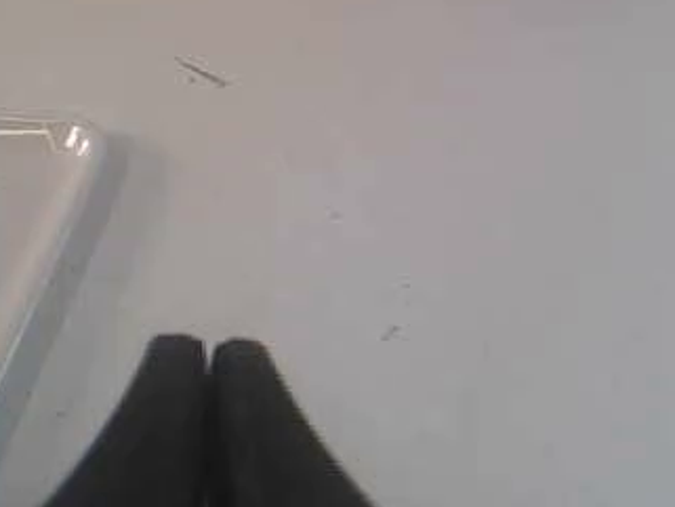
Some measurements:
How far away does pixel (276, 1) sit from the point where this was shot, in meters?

Estimated at 0.545 meters.

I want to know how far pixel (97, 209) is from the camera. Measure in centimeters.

Looks like 41.5 centimeters.

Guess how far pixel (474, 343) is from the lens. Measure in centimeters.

36.0 centimeters from the camera.

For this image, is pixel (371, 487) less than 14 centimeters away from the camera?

no

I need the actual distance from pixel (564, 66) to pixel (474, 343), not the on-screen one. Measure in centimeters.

About 18.2 centimeters apart.

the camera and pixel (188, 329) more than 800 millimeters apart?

no

